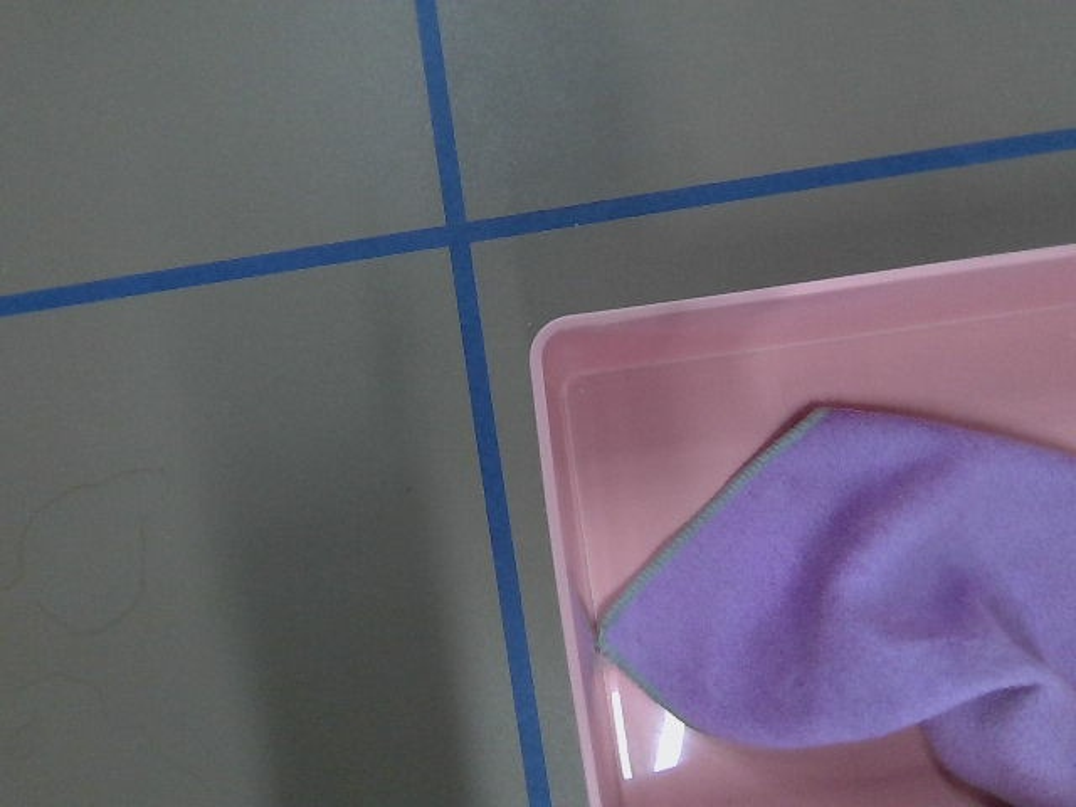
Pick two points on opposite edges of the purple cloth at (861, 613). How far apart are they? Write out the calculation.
Actual span ≈ 14.5 cm
Endpoints: (832, 742), (906, 417)
Span in the image = √((906 - 832)² + (742 - 417)²) = 333 px
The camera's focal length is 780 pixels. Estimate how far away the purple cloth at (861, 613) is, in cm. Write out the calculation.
Distance = focal length · actual span / span in the image = 780 · 14.5 / 333 = 34.0 cm
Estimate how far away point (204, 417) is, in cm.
37.2
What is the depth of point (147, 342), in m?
0.375
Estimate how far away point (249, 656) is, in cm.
36.5
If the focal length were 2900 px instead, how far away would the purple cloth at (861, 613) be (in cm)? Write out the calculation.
Distance = focal length · actual span / span in the image = 2900 · 14.5 / 333 = 126.3 cm
